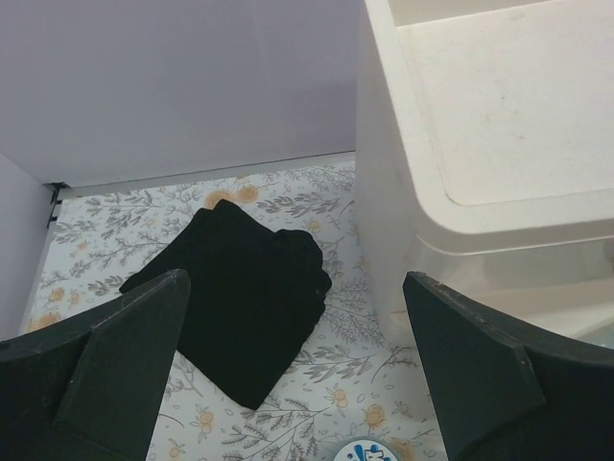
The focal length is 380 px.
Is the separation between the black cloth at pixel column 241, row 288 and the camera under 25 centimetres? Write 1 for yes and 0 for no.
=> 0
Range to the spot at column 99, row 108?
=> Roughly 45.8 centimetres from the viewpoint.
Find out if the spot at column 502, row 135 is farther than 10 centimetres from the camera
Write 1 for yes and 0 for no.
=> 1
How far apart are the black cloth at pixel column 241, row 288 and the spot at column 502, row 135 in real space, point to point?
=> approx 30.3 centimetres
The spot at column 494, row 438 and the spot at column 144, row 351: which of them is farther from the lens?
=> Looks like the spot at column 144, row 351.
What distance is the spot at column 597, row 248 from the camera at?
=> I'd say 20.5 centimetres.
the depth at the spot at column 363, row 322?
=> Approximately 41.3 centimetres.
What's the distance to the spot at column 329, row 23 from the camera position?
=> Estimated at 39.1 centimetres.
